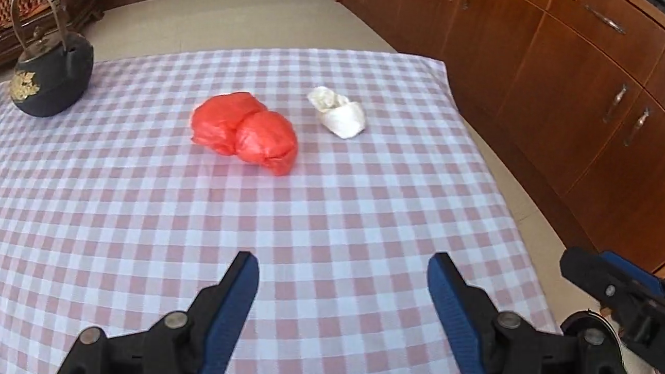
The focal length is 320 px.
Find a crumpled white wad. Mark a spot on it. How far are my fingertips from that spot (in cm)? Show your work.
Where the fingertips would meet: pixel (339, 258), depth ≈ 13.1 cm
Crumpled white wad: pixel (341, 114), depth ≈ 31.5 cm
Ahead = object depth - fingertip depth = 31.5 - 13.1 = 18.4 cm
Right of the fingertips ≈ 0.2 cm
Down from the fingertips ≈ -9.7 cm
Straight-line distance = √(ahead² + right² + down²) = √(18.4² + 0.2² + (-9.7)²) = 20.8 cm
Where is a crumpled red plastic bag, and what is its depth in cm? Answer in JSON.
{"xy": [246, 131], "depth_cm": 25.3}
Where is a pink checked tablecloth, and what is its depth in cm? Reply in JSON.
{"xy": [143, 238], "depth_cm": 22.1}
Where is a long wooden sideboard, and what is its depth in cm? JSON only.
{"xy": [581, 73], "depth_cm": 66.3}
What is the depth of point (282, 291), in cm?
21.2
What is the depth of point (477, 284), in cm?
23.1
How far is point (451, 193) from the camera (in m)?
0.294
